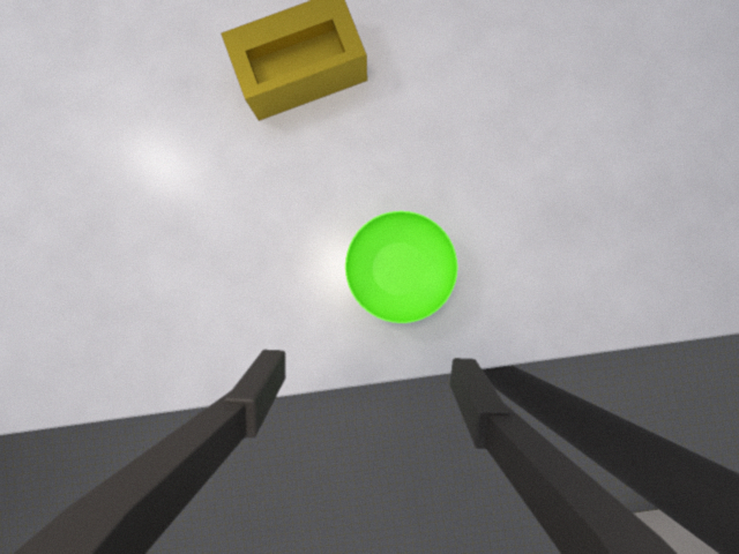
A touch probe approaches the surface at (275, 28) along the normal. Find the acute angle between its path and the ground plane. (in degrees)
90 deg

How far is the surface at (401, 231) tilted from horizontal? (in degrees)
29 deg

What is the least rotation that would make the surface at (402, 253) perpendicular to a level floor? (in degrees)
90 deg

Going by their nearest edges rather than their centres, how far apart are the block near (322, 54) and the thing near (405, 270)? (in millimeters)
143mm

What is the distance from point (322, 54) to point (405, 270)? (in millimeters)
225mm

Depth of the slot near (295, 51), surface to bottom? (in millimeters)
13mm

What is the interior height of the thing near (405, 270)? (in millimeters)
25mm

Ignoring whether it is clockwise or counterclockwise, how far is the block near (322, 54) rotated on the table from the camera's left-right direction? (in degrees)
21 deg

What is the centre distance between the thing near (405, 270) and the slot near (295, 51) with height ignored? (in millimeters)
223mm

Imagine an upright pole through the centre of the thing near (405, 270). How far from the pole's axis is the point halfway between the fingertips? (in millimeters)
65mm

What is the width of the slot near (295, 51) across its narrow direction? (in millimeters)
35mm

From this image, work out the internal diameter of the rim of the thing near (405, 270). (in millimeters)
101mm

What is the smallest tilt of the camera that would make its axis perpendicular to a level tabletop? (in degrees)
4 deg

